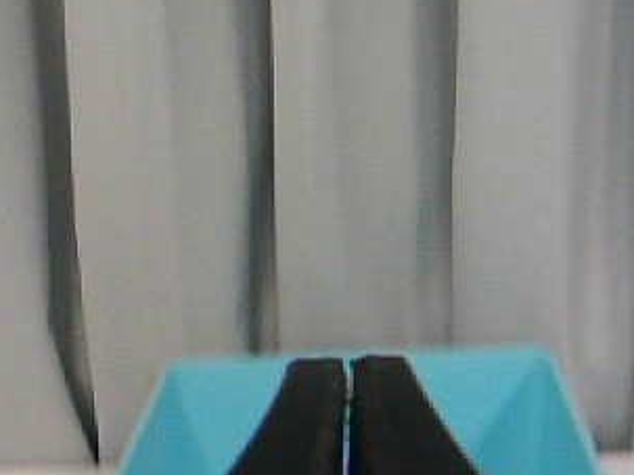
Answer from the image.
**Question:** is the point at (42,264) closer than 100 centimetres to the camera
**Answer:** yes

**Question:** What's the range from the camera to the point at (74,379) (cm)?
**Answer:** 71.3 centimetres

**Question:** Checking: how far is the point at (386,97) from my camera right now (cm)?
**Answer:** 62.1 centimetres

